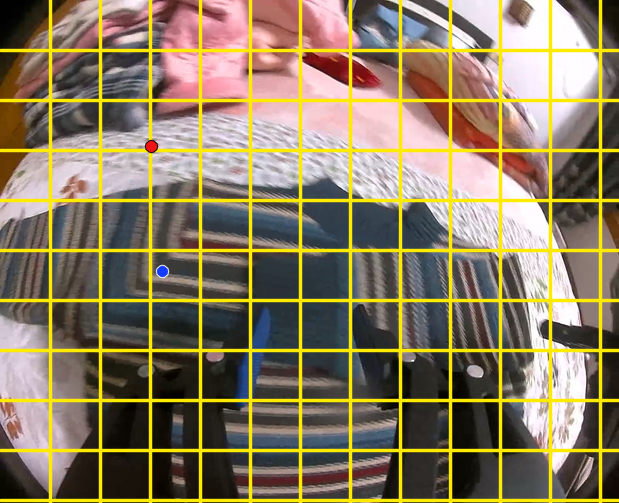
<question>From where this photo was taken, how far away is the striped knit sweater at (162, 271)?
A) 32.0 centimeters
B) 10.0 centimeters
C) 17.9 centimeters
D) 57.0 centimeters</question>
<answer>C) 17.9 centimeters</answer>
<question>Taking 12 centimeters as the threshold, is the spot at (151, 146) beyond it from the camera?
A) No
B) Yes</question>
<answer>B) Yes</answer>
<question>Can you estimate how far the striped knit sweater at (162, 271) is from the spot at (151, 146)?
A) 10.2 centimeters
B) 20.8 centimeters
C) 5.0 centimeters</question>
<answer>B) 20.8 centimeters</answer>
